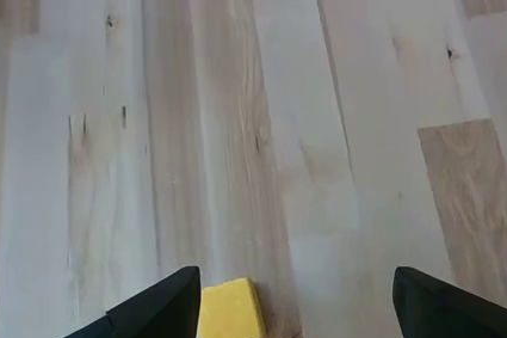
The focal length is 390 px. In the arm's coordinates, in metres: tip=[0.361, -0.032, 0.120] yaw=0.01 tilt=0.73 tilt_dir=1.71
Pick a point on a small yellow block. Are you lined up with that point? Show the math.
Small yellow block: pixel (230, 324)
Where the gripper would land if lowered vertically: (307, 325)
Gap right in the image ≈ -0.036 m
Gap up in the image ≈ -0.002 m
Image right, in the arm's axes = (cos(yaw), sin(yaw)) = (cos(0.01), sin(0.01)) = (1.000, 0.010)
Image up, in the arm's axes = (-sin(yaw), cos(yaw)) = (-0.010, 1.000)
Move = gap right × image right + gap up × image up = -0.036 × (1.000, 0.010) + (-0.002) × (-0.010, 1.000) = (-0.036, -0.002) m
Goal = tip + move = (0.361, -0.032) + (-0.036, -0.002) = (0.325, -0.034) m
Distance to move = √((-0.036)² + (-0.002)²) = 0.036 m
Lined up (within 0.02 m)? 0.036 ≥ 0.02, so no
